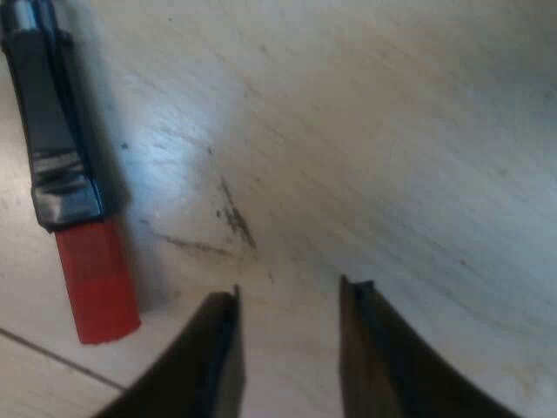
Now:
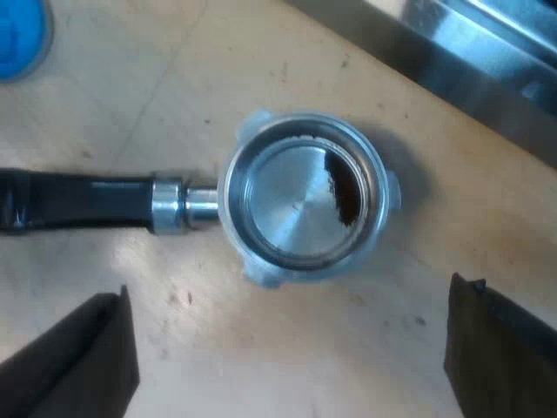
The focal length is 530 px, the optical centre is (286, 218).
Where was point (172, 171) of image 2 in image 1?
out of view
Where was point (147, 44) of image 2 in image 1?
out of view
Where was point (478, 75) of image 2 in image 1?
out of view
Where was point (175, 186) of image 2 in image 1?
out of view
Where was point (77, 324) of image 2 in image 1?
on the gripper
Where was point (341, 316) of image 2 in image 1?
out of view
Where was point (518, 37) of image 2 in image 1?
out of view
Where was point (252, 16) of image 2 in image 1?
out of view
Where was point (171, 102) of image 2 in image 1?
out of view
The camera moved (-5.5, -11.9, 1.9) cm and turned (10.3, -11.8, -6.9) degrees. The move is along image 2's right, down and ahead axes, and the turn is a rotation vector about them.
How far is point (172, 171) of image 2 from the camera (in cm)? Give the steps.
Same point in image 1: out of view, so can't triangulate
Depth ~ 23.1 cm
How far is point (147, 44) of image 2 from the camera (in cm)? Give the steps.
Same point in image 1: out of view, so can't triangulate
Depth ~ 23.4 cm
